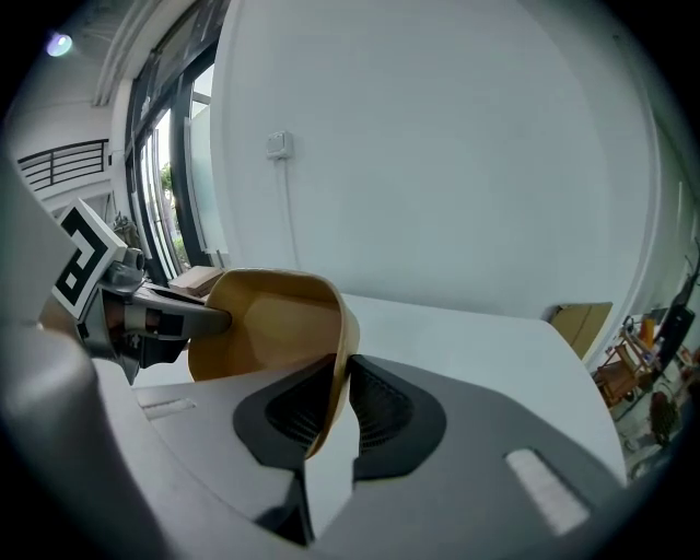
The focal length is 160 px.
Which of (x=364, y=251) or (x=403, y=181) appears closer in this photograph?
(x=403, y=181)

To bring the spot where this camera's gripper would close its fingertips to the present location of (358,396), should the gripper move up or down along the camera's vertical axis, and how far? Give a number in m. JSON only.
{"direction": "down", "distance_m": 0.023}

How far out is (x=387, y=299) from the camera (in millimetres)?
535

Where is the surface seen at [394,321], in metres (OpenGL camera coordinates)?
(0.117, -0.114, -0.408)

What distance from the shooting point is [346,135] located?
0.373 meters

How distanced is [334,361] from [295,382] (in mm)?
31

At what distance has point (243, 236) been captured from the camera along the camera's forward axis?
60.6cm

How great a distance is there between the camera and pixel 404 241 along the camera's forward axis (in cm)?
45.2

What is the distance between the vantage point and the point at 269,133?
413mm

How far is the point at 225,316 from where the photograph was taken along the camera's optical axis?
0.153 m

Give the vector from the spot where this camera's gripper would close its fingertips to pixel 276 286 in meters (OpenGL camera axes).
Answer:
(-0.062, 0.044, -0.043)

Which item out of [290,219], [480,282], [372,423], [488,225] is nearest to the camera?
[372,423]

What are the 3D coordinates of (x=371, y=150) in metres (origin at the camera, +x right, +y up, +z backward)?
(0.060, 0.336, -0.376)

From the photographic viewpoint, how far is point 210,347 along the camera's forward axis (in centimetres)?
14.5

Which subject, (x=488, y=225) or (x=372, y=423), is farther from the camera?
(x=488, y=225)

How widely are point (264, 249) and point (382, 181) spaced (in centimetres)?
49.2

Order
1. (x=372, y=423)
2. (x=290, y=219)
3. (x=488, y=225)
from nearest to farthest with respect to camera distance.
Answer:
(x=372, y=423) < (x=488, y=225) < (x=290, y=219)

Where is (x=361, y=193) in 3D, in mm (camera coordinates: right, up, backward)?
(36, 234, -433)

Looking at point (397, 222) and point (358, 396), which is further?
point (397, 222)

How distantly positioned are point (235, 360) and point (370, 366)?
15.9 centimetres

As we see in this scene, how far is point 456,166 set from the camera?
0.333 metres

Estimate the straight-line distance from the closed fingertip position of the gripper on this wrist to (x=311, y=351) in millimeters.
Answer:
39

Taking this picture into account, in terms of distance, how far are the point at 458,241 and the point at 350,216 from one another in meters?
0.317

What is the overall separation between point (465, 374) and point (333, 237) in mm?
487

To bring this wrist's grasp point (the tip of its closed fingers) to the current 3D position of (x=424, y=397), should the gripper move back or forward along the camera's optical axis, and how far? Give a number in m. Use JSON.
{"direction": "back", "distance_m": 0.051}

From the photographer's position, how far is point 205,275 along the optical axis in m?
0.629

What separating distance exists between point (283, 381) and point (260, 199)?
627mm
